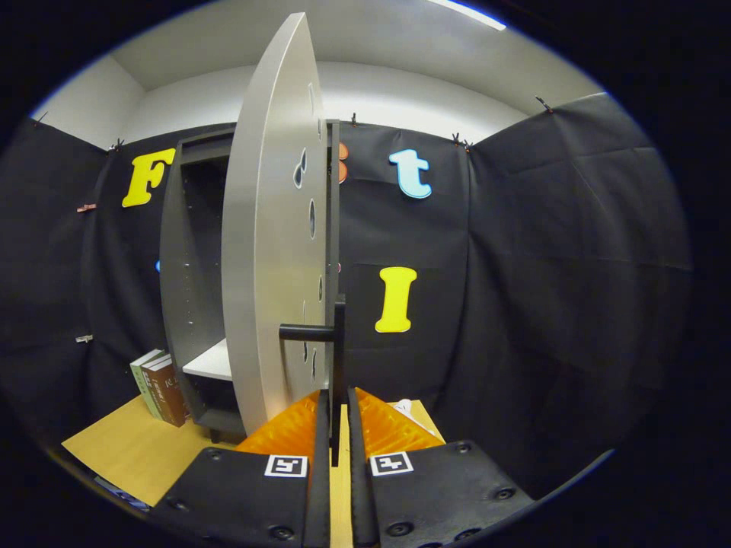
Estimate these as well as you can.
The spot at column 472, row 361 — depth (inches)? 37.5in
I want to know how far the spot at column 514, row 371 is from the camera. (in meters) 0.750m
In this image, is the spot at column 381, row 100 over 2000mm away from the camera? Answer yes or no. no
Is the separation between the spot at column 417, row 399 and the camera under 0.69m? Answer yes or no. no
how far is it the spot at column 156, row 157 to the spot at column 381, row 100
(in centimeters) 106.0cm
